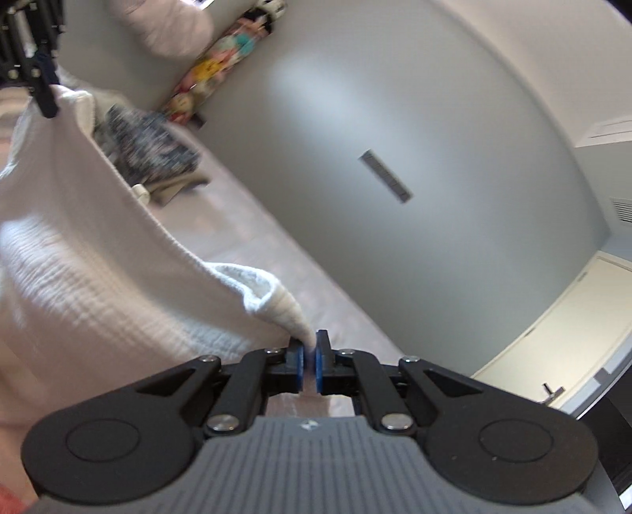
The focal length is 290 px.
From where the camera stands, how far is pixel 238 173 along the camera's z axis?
207.8 cm

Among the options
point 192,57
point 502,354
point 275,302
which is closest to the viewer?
point 275,302

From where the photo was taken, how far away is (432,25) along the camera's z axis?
5.037ft

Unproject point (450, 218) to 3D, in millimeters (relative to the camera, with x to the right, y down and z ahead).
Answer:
(967, -336, 1897)

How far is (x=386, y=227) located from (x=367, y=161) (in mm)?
476

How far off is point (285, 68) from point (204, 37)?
0.655 metres

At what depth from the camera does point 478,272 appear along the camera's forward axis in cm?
193.7

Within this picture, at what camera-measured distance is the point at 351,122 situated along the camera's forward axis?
186.3 cm

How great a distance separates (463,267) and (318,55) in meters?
1.875

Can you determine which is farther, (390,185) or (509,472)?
(390,185)

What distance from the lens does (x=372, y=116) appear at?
1.827 m

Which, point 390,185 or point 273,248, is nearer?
point 273,248

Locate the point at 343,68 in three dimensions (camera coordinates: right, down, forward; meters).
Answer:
(0.229, -1.414, 1.768)

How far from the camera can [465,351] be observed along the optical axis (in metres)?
2.086

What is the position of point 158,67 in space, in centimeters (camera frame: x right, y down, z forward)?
(-105.2, -136.3, 148.8)

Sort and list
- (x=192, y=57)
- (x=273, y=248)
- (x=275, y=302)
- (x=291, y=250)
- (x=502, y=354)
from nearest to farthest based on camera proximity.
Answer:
(x=275, y=302)
(x=273, y=248)
(x=291, y=250)
(x=192, y=57)
(x=502, y=354)

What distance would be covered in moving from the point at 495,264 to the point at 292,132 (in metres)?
1.765

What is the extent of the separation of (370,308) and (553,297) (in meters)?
1.603

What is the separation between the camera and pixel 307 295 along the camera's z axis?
1.049 m

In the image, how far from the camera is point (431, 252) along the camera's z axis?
1971mm

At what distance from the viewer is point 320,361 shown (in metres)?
0.106

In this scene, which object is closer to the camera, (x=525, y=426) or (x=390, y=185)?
(x=525, y=426)

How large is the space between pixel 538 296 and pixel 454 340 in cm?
82.0
